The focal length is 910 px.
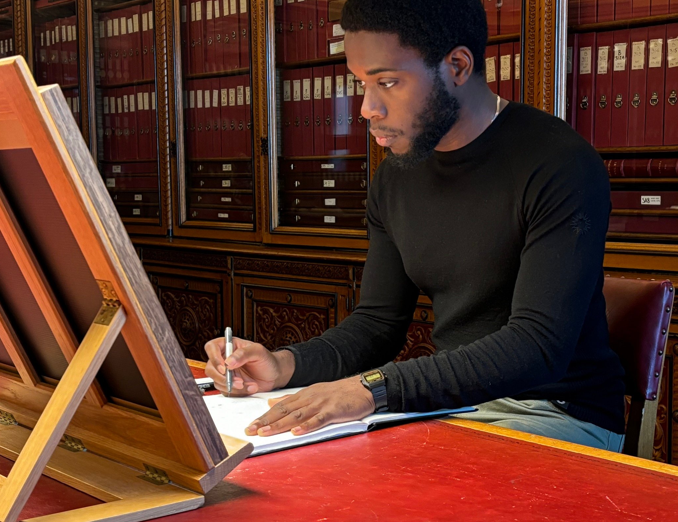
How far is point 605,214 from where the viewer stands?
4.54 feet

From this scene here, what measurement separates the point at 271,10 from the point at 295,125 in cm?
47

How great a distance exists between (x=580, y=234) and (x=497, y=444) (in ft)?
1.33

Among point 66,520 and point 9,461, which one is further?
point 9,461

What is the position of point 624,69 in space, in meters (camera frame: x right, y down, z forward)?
(0.86, -0.58, 2.77)

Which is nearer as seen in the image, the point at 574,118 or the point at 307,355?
the point at 307,355

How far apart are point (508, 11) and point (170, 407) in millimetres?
2454

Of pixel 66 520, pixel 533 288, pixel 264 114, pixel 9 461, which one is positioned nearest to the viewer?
pixel 66 520

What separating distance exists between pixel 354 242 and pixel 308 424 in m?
2.32

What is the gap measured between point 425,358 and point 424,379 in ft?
0.20

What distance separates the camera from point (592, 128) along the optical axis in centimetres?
284

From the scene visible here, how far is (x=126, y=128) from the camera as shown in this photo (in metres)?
4.44

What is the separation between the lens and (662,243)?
272 centimetres

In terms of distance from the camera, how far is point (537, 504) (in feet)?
2.81

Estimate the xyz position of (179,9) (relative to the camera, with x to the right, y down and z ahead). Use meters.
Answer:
(-0.71, -1.13, 4.04)

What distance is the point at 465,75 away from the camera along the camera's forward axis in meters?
1.49

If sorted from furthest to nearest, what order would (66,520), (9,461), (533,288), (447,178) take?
(447,178)
(533,288)
(9,461)
(66,520)

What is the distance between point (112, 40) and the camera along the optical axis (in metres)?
4.42

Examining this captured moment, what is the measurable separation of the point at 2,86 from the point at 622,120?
237 cm

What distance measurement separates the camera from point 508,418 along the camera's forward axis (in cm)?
135

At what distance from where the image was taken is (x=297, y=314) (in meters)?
3.56

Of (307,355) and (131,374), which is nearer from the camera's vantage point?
(131,374)

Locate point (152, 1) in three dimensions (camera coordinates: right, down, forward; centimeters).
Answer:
(-86, -120, 416)
